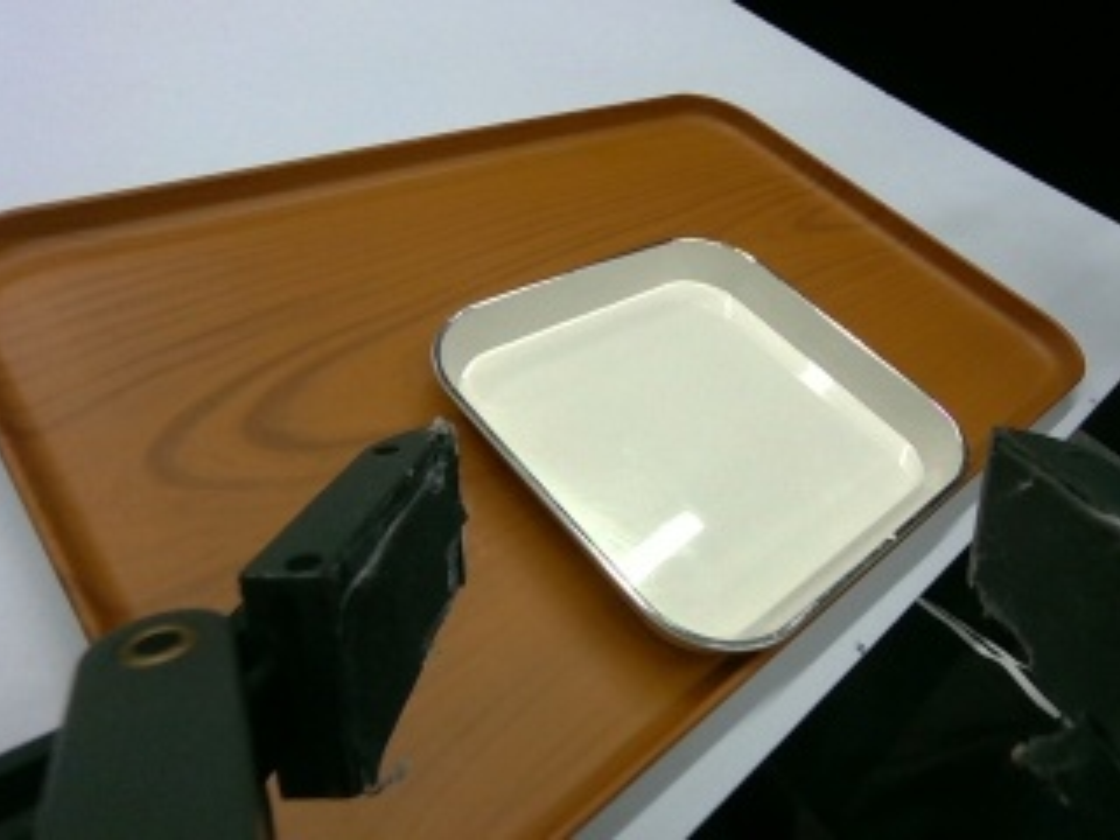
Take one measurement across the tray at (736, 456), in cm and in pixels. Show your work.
Physical span ≈ 15.0 cm
Edge pixels: (582, 271), (851, 580)
Span in pixels = √((851 − 582)² + (580 − 271)²) = 410 px
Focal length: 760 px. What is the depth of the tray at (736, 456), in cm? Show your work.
Depth = focal length × physical span ÷ span in pixels = 760 × 15.0 ÷ 410 = 27.8 cm
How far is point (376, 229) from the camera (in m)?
0.30
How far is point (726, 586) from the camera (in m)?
0.23
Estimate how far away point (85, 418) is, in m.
0.21
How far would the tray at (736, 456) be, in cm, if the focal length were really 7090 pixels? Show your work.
Depth = focal length × physical span ÷ span in pixels = 7090 × 15.0 ÷ 410 = 259.4 cm
